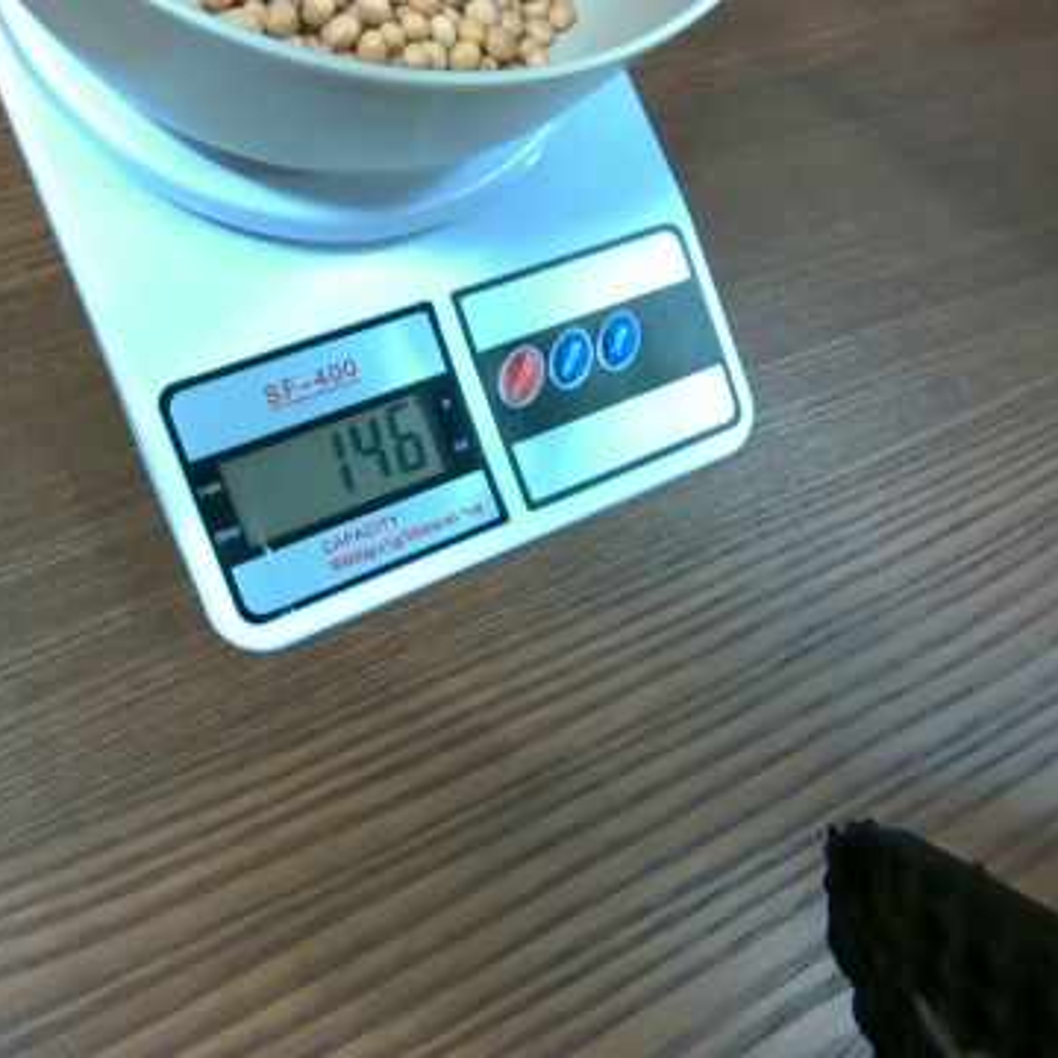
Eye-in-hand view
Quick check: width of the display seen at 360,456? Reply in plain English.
0.020 m
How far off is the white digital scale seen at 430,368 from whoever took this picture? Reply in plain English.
It's roughly 0.224 m from the lens.
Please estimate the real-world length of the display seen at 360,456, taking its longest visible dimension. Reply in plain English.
I'd say 0.049 m.
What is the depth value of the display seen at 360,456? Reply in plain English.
About 0.218 m.
